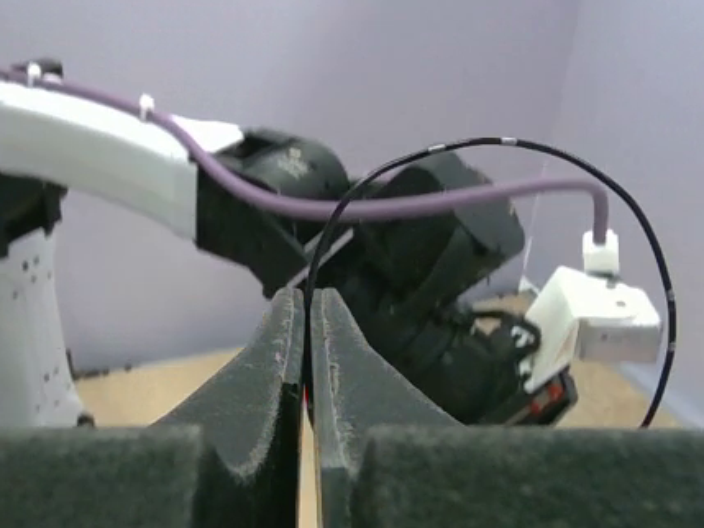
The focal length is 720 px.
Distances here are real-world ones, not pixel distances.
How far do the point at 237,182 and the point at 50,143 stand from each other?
151mm

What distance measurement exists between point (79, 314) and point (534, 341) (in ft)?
2.31

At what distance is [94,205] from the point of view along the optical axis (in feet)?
2.84

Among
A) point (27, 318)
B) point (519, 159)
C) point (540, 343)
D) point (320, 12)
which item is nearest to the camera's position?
point (540, 343)

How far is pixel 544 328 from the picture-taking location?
1.291 ft

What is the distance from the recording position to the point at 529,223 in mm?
1202

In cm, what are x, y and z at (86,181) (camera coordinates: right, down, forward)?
(-16.6, -5.1, 43.3)

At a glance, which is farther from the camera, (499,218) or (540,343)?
(540,343)

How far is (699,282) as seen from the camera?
90.9 centimetres

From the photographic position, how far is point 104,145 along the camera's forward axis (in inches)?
16.28

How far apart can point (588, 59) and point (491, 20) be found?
155 millimetres

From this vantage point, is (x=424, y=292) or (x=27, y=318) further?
(x=27, y=318)

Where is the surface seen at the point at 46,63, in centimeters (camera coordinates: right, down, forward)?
(-21.5, -14.1, 48.3)

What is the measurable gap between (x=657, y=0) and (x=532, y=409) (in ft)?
2.33

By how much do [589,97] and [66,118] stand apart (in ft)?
2.65

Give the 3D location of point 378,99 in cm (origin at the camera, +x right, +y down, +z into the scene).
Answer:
(3.4, -22.4, 96.0)

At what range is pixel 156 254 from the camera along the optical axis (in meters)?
0.93

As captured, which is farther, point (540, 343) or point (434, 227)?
point (540, 343)

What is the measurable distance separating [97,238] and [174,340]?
196 millimetres

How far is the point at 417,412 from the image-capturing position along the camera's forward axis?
0.282 feet

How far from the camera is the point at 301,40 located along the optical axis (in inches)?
34.40

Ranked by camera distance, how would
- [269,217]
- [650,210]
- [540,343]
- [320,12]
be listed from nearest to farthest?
[269,217] → [540,343] → [320,12] → [650,210]

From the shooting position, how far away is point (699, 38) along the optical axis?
0.85 m
